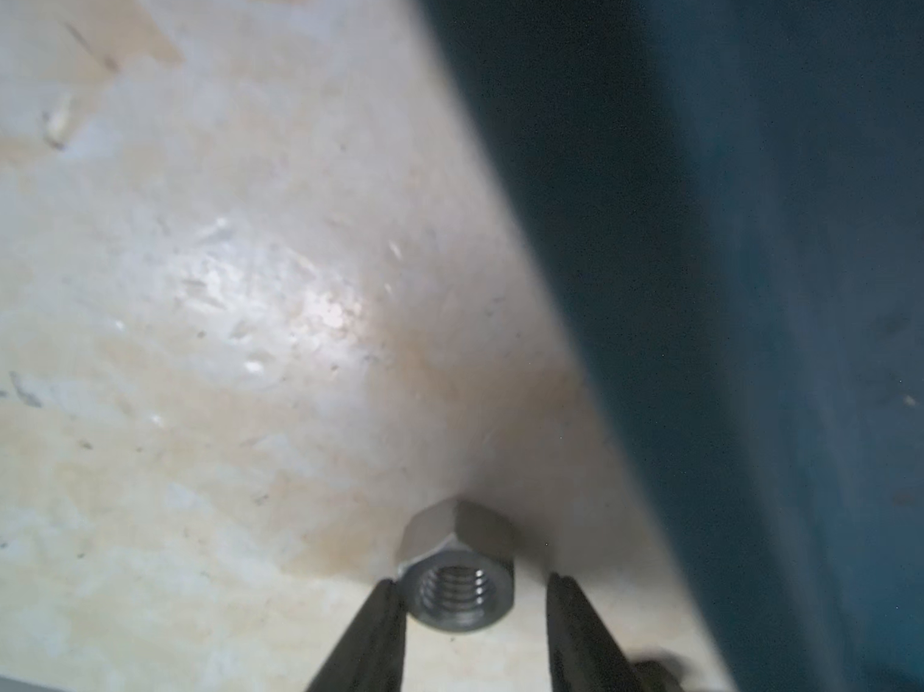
* **the silver nut at (455, 556) width, estimated:** 2.3cm.
* **the silver nut at (455, 556) distance from lens:** 8.1cm.
